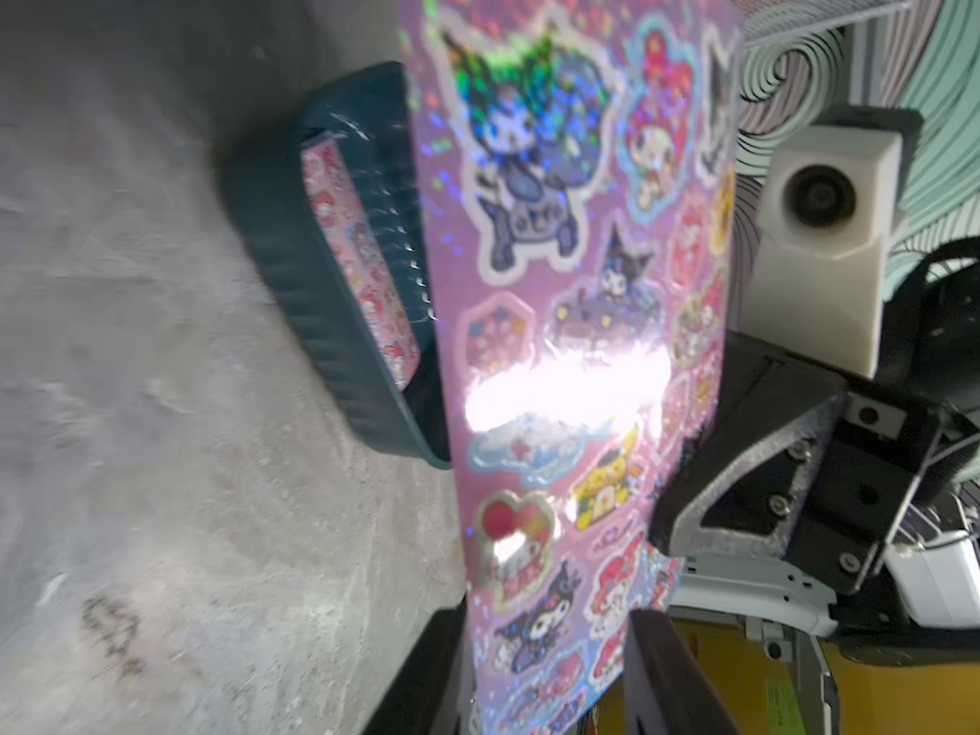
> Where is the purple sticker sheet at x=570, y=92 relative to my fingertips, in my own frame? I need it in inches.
Right by 0.1 inches, up by 3.4 inches, forward by 1.0 inches.
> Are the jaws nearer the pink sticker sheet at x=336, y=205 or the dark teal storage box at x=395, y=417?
The dark teal storage box.
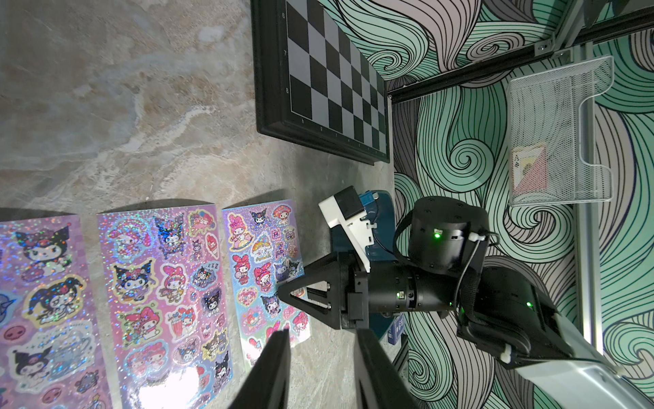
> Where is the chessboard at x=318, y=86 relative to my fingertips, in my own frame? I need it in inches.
Left by 0.2 inches, up by 3.4 inches, forward by 11.5 inches.
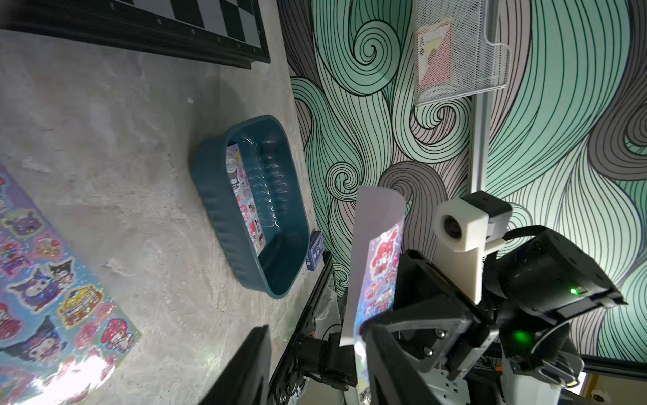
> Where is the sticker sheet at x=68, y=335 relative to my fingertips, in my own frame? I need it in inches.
Left by 7.6 inches, down by 2.9 inches, forward by 2.0 inches.
